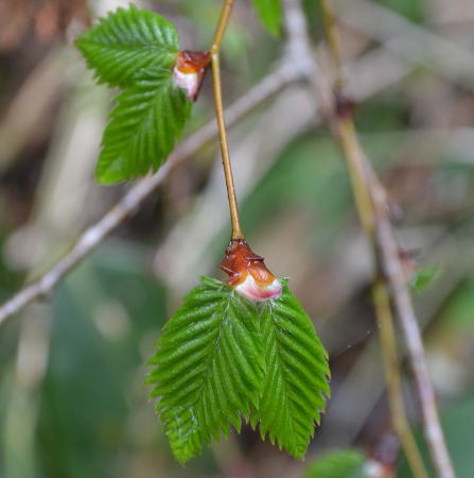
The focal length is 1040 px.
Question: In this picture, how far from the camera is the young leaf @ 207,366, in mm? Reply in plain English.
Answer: The camera is separated from the young leaf @ 207,366 by 142 millimetres.

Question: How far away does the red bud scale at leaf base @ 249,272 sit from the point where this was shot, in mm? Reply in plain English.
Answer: From where the picture was taken, the red bud scale at leaf base @ 249,272 is about 141 millimetres away.

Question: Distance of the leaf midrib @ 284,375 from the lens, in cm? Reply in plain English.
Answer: Looking through the camera, the leaf midrib @ 284,375 is about 14.5 centimetres away.

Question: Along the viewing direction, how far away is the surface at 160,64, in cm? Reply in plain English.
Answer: The camera is separated from the surface at 160,64 by 15.4 centimetres.

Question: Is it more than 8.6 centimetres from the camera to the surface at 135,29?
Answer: yep

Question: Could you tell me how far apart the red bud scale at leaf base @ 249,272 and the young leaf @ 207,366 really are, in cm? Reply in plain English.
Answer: As the crow flies, the red bud scale at leaf base @ 249,272 to the young leaf @ 207,366 is 1.4 centimetres.

